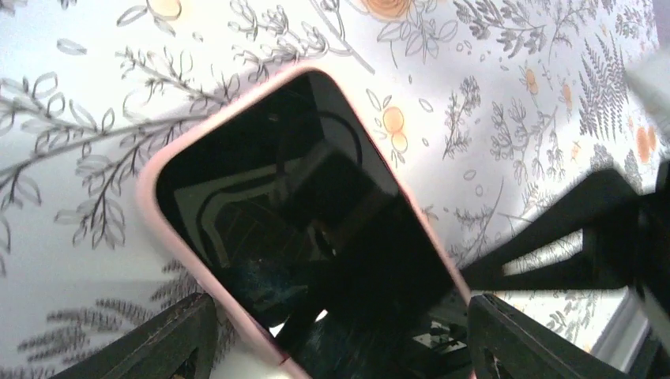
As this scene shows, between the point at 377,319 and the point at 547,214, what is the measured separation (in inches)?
3.19

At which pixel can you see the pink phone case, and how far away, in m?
(150, 185), 0.089 m

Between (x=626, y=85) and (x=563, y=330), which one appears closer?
(x=563, y=330)

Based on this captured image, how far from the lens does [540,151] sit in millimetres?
228

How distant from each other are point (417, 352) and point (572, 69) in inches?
10.30

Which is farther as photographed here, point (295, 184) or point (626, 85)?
point (626, 85)

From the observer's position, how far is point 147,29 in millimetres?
95

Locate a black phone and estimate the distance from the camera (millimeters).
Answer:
(316,213), 113 millimeters

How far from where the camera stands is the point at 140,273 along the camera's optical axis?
0.293 ft

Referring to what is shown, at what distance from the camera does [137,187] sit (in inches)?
3.52

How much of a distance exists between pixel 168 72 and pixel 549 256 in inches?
9.14

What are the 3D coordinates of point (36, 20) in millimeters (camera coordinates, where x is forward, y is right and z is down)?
(81, -72, -40)

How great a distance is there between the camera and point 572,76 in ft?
0.88

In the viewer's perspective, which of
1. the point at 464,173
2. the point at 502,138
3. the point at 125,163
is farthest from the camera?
the point at 502,138

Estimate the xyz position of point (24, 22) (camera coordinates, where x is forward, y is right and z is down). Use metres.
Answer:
(0.080, -0.073, -0.039)

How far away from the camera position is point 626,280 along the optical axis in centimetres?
15.0

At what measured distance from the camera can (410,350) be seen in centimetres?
13.2

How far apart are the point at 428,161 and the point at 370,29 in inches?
2.51

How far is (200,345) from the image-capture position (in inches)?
3.37
